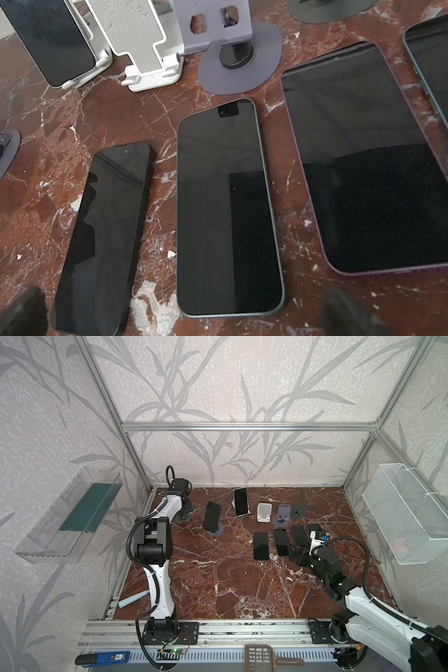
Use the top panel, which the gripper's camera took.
The separation between the fingertips and the white stand @ (104, 63) measures 33.1 cm.
